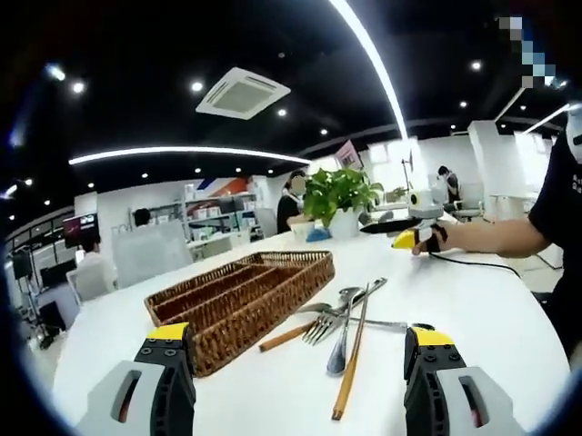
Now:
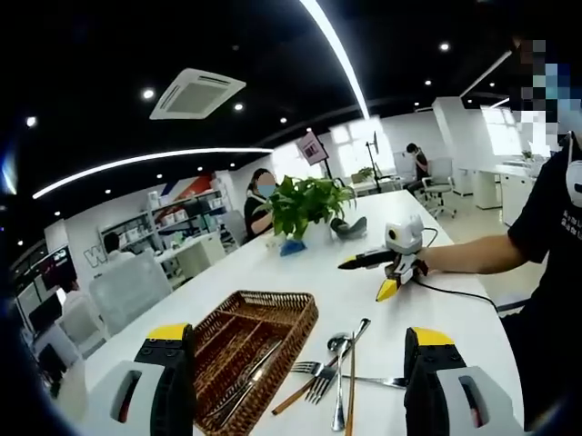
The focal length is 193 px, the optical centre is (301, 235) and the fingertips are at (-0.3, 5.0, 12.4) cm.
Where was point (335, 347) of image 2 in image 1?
[346, 294]
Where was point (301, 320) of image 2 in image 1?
[316, 266]
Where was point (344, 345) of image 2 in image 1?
[357, 292]
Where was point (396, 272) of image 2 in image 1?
[414, 228]
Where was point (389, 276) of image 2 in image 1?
[408, 232]
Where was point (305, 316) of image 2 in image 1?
[320, 265]
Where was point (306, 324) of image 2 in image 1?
[320, 275]
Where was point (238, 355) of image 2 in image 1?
[244, 289]
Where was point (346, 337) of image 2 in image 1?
[359, 289]
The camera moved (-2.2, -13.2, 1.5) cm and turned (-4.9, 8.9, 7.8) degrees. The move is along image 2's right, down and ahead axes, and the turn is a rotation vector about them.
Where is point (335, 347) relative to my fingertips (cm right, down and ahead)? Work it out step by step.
Match in image 1: (346, 294)
Lens distortion: too large to triangulate
Depth ≈ 28.9 cm
Right of the camera ≈ 5.9 cm
Down from the camera ≈ 19.4 cm
Offset = (right, down, depth) - fingertips = (5.9, 19.4, 28.9) - (-0.3, 5.0, 12.4) = (6.2, 14.4, 16.5) cm
Would closing now pinch that exact spot? no
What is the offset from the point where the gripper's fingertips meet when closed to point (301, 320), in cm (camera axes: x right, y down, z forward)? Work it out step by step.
Match in image 1: (316, 266)
Lens distortion: too large to triangulate
Depth ≈ 33.5 cm
Right of the camera ≈ 0.1 cm
Down from the camera ≈ 15.8 cm
Offset = (right, down, depth) - fingertips = (0.1, 15.8, 33.5) - (-0.3, 5.0, 12.4) = (0.4, 10.8, 21.1) cm
Would closing now pinch that exact spot? no
